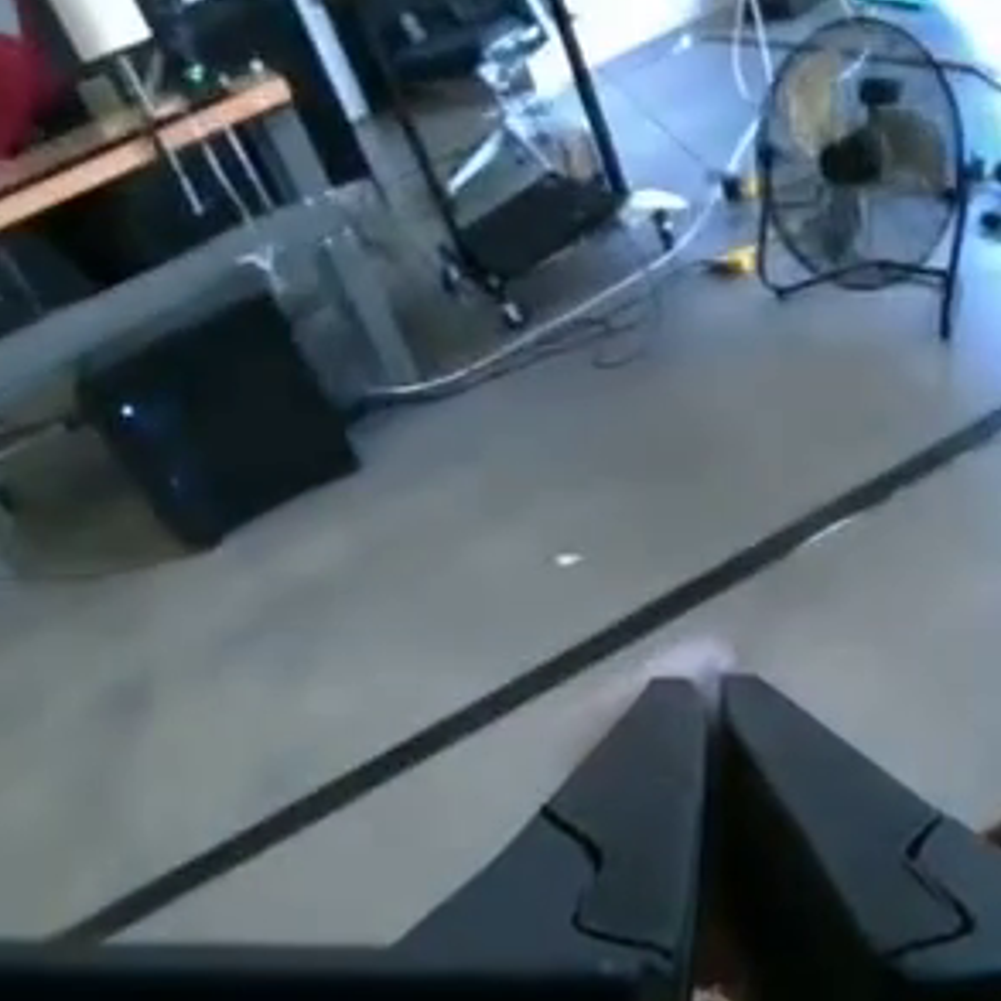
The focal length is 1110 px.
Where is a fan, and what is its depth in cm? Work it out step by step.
Location: (859, 128)
Endpoints: (864, 18), (864, 288)
Apparent span = 288 - 18 = 270 px
Real span: about 60.6 cm
Depth = focal length * real span / apparent span = 1110 * 60.6 / 270 = 249.1 cm
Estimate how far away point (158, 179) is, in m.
2.770
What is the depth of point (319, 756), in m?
1.834
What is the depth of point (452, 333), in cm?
320.3
